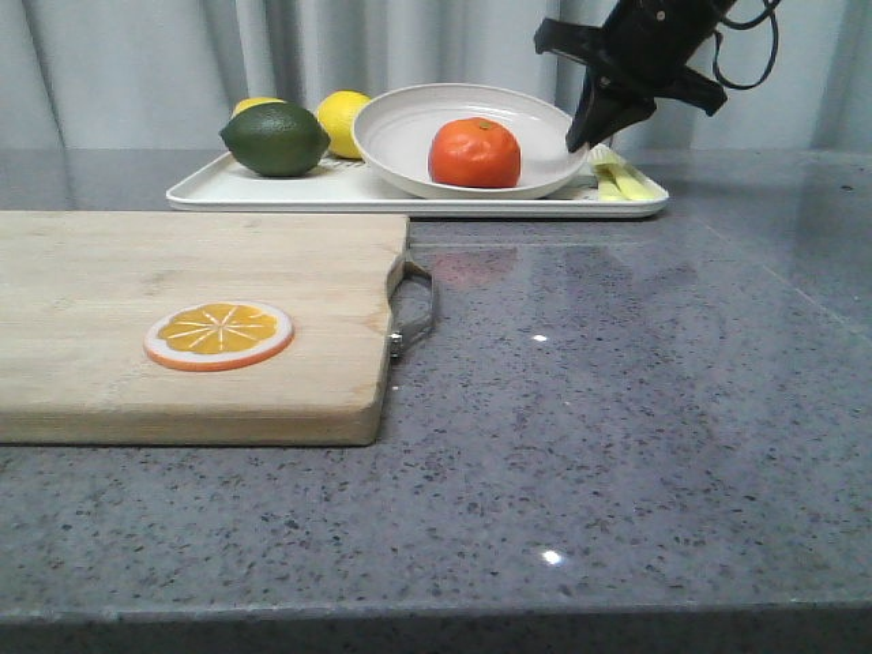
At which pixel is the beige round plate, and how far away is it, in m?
(395, 132), 0.593 m
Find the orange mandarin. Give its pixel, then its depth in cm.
(463, 151), 47.8 cm
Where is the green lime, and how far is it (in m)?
(263, 139), 0.573 m
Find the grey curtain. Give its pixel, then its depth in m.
(815, 96), 0.748 m
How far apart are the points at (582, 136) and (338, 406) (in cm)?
40.0
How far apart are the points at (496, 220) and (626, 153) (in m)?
0.348
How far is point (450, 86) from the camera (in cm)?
62.8
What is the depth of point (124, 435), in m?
0.229
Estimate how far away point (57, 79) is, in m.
0.738
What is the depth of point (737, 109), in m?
0.784
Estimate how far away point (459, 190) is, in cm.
48.4
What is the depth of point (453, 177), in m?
0.485
